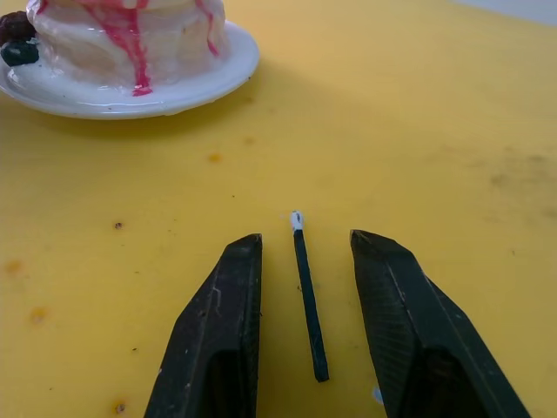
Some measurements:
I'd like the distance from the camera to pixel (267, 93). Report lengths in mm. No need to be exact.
177
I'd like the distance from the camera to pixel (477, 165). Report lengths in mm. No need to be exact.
148
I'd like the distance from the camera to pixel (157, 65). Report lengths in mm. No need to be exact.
138
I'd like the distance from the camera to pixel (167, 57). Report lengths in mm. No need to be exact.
139
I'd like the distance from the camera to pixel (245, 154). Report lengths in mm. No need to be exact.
140
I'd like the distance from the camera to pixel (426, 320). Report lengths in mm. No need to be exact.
63
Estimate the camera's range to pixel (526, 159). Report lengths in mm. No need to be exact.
156
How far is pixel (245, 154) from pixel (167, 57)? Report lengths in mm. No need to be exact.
52
